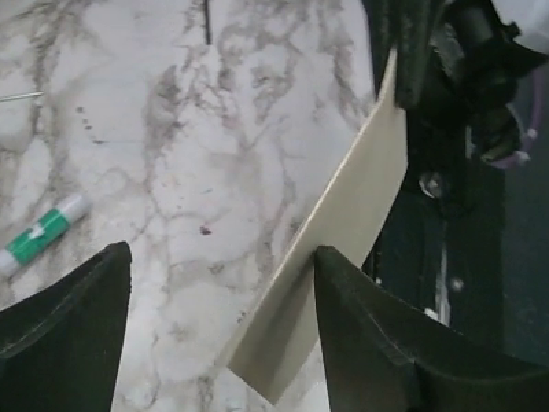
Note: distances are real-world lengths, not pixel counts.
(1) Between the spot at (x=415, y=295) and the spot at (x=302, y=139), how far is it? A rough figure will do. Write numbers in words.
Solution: Eighteen centimetres.
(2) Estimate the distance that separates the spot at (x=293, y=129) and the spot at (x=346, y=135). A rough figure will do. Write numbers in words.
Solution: Six centimetres.
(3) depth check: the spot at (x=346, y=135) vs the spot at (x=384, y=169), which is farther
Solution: The spot at (x=346, y=135).
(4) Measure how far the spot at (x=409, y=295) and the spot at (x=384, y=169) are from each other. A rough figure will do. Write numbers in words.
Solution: Thirty-three centimetres.
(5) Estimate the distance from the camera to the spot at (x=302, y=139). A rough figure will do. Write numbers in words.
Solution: Fifty-two centimetres.
